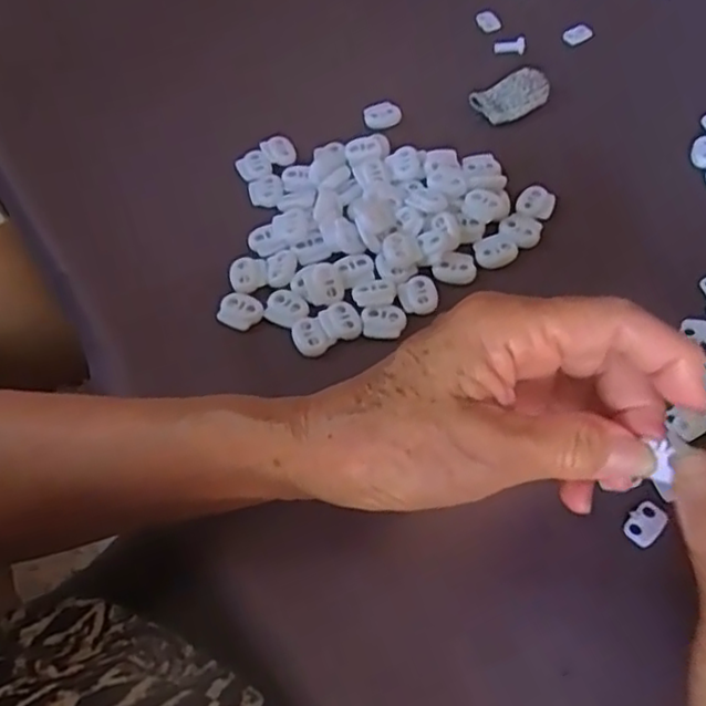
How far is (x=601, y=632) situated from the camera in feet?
0.90

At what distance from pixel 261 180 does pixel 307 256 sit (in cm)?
6.4

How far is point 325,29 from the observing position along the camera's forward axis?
2.798ft

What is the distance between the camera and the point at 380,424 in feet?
0.76

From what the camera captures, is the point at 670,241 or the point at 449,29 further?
the point at 449,29

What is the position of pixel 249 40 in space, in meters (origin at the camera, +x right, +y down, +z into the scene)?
(-0.122, -0.368, 0.855)

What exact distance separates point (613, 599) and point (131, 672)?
0.638ft

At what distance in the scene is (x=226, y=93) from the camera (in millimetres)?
867

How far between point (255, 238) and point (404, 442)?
20.2 centimetres

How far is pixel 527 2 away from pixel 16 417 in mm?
438

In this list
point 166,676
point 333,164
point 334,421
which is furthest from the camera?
point 333,164

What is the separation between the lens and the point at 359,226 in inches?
15.06

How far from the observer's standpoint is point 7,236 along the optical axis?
2.447 feet

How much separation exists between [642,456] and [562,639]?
8.5 centimetres

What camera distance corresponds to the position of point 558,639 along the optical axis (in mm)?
277

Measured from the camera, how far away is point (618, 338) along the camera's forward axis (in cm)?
23.0

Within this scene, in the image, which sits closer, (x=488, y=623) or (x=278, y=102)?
(x=488, y=623)

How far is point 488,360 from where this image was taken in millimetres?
233

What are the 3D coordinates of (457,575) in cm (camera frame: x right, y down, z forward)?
(4.3, 9.1, 29.5)

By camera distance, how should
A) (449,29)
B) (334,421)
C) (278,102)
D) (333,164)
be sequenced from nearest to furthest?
(334,421), (333,164), (449,29), (278,102)

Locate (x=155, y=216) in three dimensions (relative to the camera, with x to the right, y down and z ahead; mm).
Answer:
(-265, -183, 971)

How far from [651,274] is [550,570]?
23.1 cm

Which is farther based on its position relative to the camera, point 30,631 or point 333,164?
point 333,164
